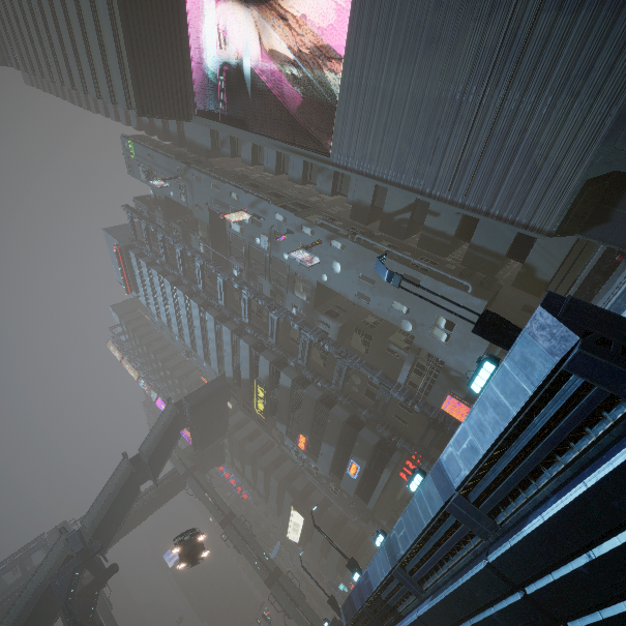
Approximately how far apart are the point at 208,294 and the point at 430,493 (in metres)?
32.2

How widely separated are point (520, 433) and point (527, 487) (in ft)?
5.15

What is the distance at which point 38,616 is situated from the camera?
80.0 ft

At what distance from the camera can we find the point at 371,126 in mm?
17656

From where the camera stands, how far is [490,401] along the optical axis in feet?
25.9

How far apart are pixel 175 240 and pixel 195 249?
3195 mm

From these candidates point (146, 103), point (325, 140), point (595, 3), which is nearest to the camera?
point (595, 3)

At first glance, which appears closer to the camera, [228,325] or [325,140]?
[228,325]

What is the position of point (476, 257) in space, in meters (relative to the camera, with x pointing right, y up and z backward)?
(9.58, 3.27, -19.70)

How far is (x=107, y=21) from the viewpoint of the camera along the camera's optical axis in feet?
80.8

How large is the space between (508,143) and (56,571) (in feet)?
135

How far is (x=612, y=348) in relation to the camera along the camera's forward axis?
5977mm

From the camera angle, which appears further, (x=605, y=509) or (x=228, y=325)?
(x=228, y=325)

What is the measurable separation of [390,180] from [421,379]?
1471 cm

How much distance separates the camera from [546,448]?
697 centimetres

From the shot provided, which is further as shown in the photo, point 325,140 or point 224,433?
point 224,433

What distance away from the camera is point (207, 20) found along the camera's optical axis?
42755 mm

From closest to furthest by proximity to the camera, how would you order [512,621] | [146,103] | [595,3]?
1. [512,621]
2. [595,3]
3. [146,103]

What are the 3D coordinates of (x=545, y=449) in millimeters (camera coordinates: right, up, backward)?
(4838, -2850, -6991)

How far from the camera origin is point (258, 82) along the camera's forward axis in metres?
41.4

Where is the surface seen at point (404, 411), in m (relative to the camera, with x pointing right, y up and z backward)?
(7.22, -7.86, -26.55)

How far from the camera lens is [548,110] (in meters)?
12.9

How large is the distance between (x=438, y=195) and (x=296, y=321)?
601 inches
